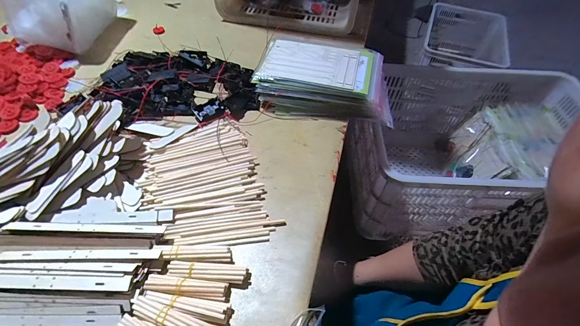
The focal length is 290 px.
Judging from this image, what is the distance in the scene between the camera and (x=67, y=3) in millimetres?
594

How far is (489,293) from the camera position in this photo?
27.8 cm

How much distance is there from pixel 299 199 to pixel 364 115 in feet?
0.72

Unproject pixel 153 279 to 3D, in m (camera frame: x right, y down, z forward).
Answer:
(-0.171, 0.147, 0.365)

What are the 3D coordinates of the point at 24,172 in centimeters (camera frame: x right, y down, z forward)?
(-37.2, 1.3, 40.8)

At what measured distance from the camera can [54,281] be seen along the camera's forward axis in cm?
34.8

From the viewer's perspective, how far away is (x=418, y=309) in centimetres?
49.6

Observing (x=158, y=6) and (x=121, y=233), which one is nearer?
(x=121, y=233)

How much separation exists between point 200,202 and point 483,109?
932mm

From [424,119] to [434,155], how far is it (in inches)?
5.24

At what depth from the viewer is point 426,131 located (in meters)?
1.03

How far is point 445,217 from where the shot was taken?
748mm

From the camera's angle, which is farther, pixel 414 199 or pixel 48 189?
pixel 414 199

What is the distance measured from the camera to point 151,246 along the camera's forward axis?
1.264 ft

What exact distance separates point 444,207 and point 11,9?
103.7cm

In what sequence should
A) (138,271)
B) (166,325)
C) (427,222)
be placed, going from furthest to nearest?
1. (427,222)
2. (138,271)
3. (166,325)

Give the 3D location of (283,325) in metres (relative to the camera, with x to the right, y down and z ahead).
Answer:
(-0.008, 0.196, 0.350)

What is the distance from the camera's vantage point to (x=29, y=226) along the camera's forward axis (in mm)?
382

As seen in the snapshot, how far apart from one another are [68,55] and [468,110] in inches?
44.69

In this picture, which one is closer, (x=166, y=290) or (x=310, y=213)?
(x=166, y=290)

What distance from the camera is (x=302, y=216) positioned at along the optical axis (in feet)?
1.46

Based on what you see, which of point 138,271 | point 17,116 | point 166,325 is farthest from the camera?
point 17,116

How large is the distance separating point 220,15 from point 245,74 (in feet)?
1.01
